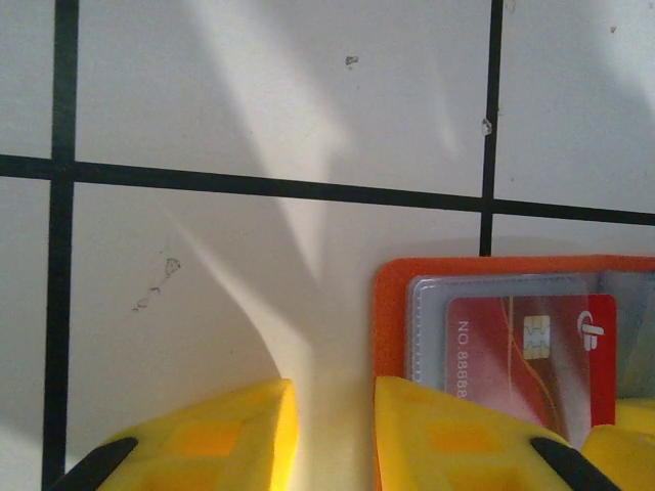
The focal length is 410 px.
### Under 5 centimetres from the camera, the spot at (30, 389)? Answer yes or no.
No

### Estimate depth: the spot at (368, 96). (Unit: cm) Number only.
9.7

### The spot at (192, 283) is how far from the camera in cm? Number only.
8.5

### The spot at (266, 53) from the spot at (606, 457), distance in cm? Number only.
12.2

